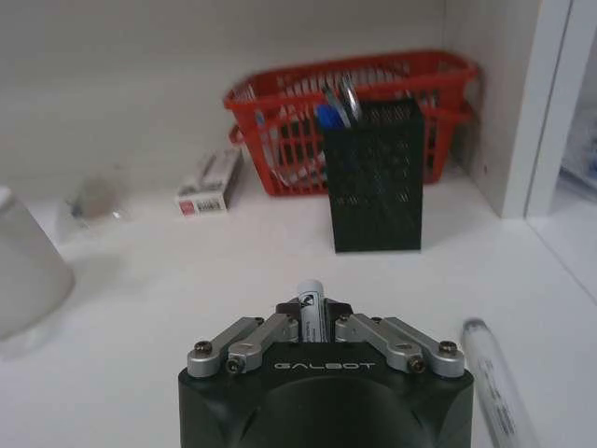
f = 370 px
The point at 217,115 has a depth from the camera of 52 cm.
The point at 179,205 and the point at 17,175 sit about 40 cm from each other.
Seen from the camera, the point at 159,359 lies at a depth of 24 cm.
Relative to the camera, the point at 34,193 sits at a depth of 53 cm.
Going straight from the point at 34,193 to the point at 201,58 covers 32 cm.
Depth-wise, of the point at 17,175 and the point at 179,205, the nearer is the point at 179,205.
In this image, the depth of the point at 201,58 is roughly 48 cm.
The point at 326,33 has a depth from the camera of 45 cm.
